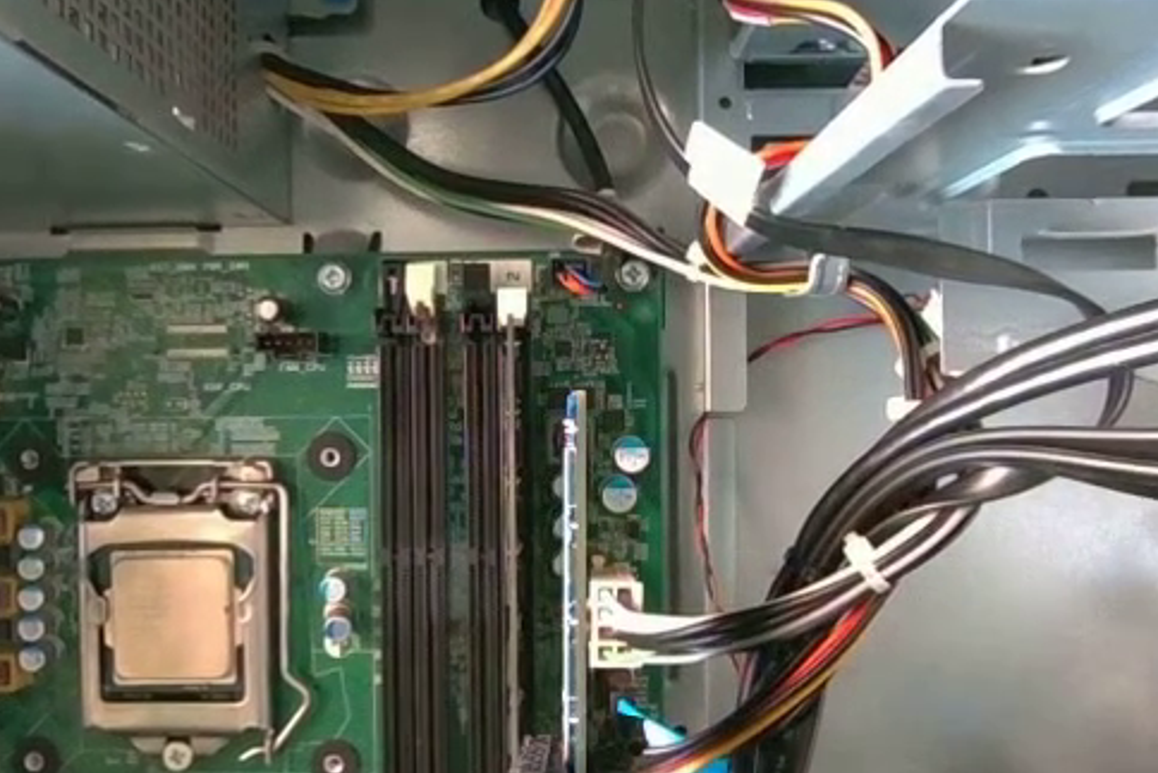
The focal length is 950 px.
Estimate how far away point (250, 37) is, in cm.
21.0
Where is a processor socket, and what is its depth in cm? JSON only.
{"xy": [183, 539], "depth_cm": 22.9}
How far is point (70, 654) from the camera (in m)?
0.233
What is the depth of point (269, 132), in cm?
22.5
